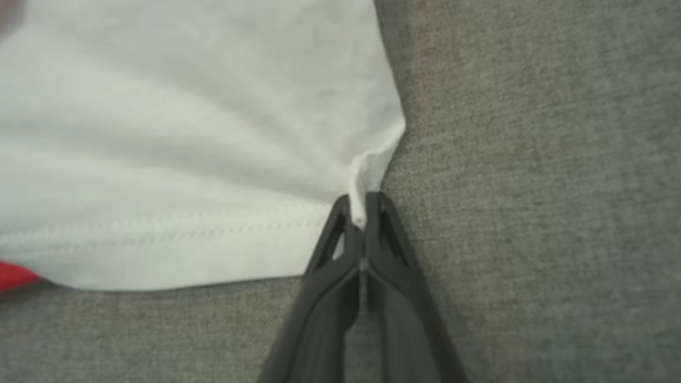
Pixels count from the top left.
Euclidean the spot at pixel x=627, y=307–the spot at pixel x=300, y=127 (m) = 0.08
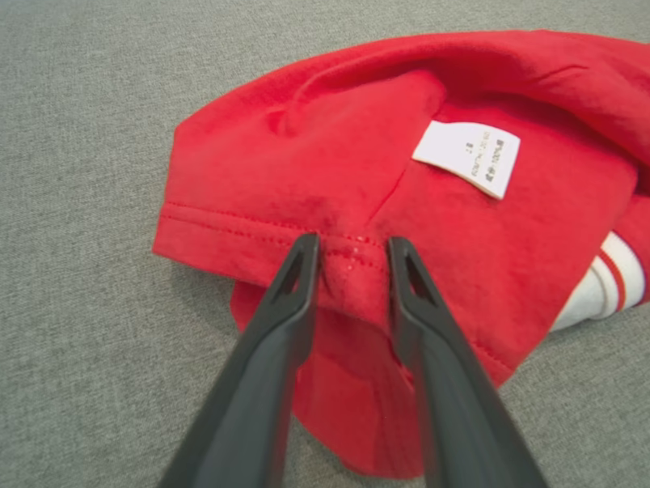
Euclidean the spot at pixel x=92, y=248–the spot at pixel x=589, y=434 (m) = 0.20
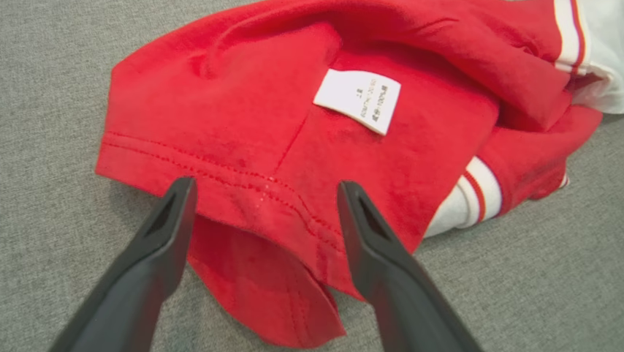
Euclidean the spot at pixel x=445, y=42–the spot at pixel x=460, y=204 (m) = 0.07
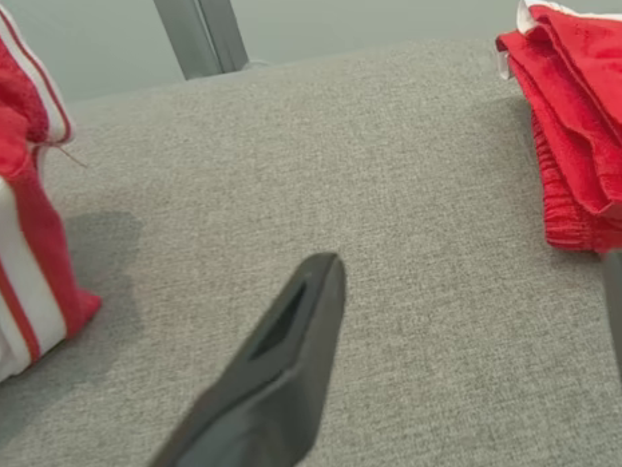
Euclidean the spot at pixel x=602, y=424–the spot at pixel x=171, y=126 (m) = 0.27
